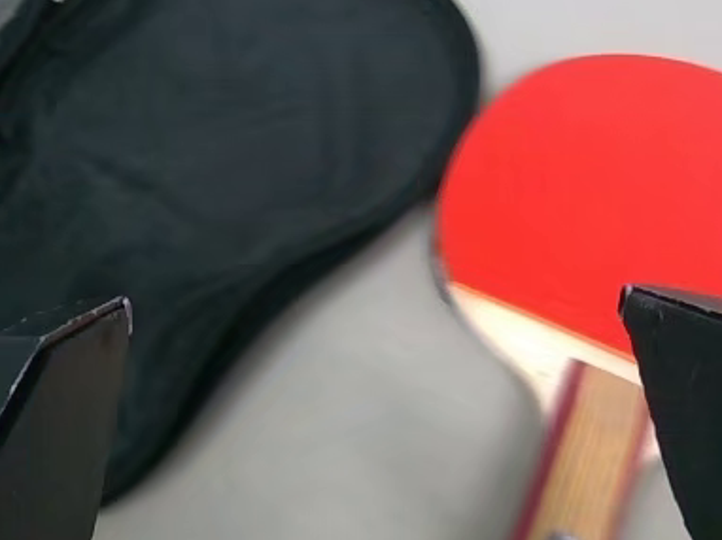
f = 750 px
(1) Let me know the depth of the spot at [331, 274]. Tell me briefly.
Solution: 24.9 cm.
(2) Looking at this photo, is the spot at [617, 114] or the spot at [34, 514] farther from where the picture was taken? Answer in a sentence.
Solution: The spot at [617, 114] is further.
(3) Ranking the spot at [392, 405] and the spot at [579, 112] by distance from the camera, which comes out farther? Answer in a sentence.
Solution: The spot at [579, 112] lies farther out.
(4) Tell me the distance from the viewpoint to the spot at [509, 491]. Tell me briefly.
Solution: 21.8 cm or so.
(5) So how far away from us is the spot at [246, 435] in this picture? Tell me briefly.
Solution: Maybe 22.0 cm.
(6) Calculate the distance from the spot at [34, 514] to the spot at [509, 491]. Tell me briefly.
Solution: Close to 17.0 cm.
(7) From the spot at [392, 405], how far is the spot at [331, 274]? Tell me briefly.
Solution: Roughly 4.8 cm.
